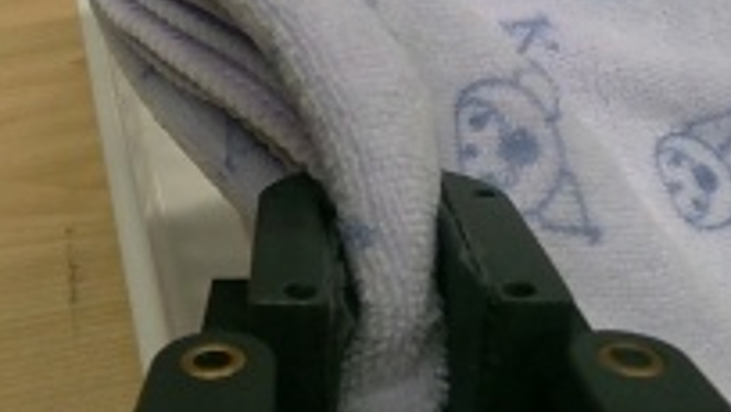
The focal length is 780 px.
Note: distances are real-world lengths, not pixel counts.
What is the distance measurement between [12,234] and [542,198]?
0.19 meters

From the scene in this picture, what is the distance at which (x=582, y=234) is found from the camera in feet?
0.42

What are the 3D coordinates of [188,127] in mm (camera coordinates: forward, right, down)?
(120, -28, -12)

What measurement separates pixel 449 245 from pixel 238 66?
3.9cm

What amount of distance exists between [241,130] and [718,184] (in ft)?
0.29

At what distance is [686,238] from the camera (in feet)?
0.46

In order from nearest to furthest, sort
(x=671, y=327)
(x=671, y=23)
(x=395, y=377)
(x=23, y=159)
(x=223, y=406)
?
(x=223, y=406), (x=395, y=377), (x=671, y=327), (x=671, y=23), (x=23, y=159)

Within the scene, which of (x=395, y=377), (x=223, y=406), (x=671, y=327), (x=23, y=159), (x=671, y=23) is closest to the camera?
(x=223, y=406)

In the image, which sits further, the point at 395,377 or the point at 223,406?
the point at 395,377

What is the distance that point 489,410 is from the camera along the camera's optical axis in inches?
3.21

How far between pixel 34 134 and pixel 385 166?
0.22 m

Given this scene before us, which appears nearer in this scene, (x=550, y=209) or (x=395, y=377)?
(x=395, y=377)

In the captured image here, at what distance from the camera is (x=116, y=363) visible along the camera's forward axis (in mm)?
226

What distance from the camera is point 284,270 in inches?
3.22

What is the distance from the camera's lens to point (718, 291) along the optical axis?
0.14 m

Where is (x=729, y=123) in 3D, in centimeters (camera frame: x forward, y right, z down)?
(15.0, 6.7, -1.5)

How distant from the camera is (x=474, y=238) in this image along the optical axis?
0.09 meters

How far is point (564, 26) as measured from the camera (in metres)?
0.15

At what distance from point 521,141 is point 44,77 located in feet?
0.73

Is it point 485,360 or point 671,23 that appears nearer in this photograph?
point 485,360

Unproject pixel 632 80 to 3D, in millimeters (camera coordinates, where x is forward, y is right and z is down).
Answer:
(146, 48, -23)

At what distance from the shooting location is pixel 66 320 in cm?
23.2

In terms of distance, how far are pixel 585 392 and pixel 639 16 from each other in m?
0.10
